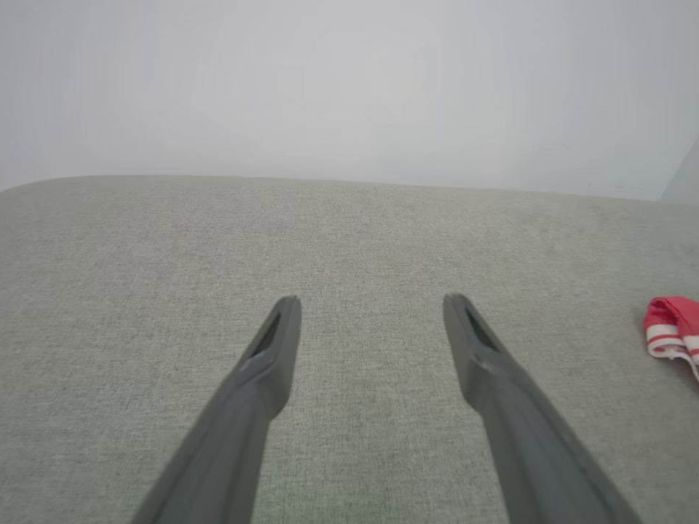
(1) Guess how far the surface at (626,405) is from the lens. In centimeters, please.
Solution: about 19.3 centimetres
(2) Depth estimate for the surface at (625,239), please. In centimeters, please.
Solution: about 33.1 centimetres
(3) depth from camera for the surface at (140,167)
In centimeters, please.
Solution: about 54.5 centimetres
(4) Tell me the distance from the viewpoint to the surface at (381,485). In centimeters, please.
Solution: about 16.2 centimetres
(5) What's the distance to the surface at (651,405) from the camera position in centimeters?
Solution: about 19.3 centimetres
(6) Would the surface at (60,21) be more than 29 centimetres from the camera in this shot? (yes/no)
Solution: yes
(7) What distance is there between the surface at (12,44) and the surface at (381,485) in centimeters?
Solution: about 62.7 centimetres
